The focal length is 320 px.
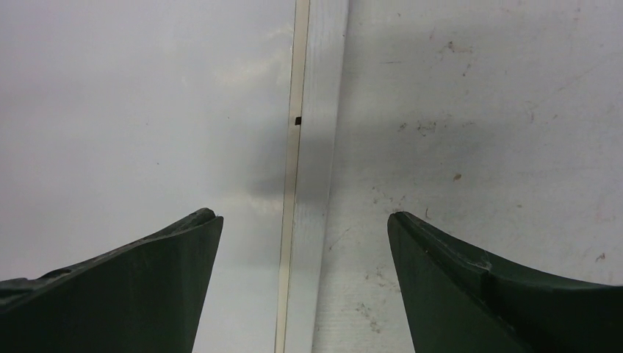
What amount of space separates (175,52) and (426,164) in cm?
16.1

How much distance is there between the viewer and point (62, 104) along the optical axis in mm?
198

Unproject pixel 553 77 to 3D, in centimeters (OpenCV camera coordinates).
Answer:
(13.1, -5.3, 16.9)

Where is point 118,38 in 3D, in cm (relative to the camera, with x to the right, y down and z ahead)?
(-11.0, -7.9, 18.3)

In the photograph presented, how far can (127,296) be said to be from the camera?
7.5 centimetres

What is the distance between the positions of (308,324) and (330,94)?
0.542 feet

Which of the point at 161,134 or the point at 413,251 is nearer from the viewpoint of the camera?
the point at 413,251

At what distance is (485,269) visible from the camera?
0.077m

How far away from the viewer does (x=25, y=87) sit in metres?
0.197

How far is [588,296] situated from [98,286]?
8.5 centimetres

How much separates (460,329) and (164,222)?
0.195 m

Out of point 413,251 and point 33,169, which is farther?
point 33,169

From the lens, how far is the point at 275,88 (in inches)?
7.25

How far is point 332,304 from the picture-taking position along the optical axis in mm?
228

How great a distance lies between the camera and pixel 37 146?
0.685 ft

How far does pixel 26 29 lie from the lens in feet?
0.609

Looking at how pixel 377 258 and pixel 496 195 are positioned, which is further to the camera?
pixel 377 258
